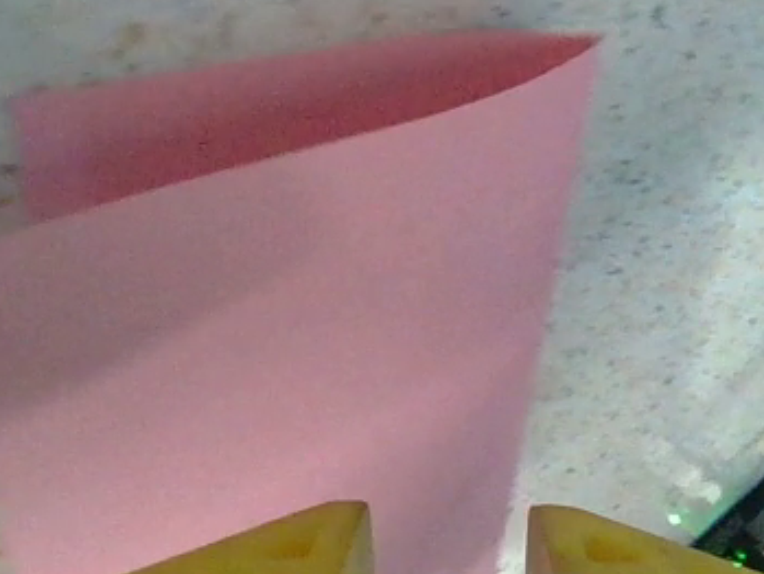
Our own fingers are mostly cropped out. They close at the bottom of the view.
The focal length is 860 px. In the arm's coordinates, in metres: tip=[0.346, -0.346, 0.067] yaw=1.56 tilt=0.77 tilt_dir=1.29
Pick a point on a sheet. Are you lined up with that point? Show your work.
Sheet: at (283, 283)
Where the gripper would land if it went straight down: (194, 302)
Gap right in the image ≈ 0.015 m
Gap up in the image ≈ -0.005 m (measured parallel to the ground, though from here the point appears above the landing spot)
Image right, in the arm's axes = (cos(yaw), sin(yaw)) = (cos(1.56), sin(1.56)) = (0.011, 1.000)
Image up, in the arm's axes = (-sin(yaw), cos(yaw)) = (-1.000, 0.011)
Move = gap right × image right + gap up × image up = 0.015 × (0.011, 1.000) + (-0.005) × (-1.000, 0.011) = (0.005, 0.015) m
Target = tip + move = (0.346, -0.346) + (0.005, 0.015) = (0.351, -0.331) m
Distance to move = √(0.005² + 0.015²) = 0.016 m
Lined up (within 0.02 m)? 0.016 < 0.02, so yes
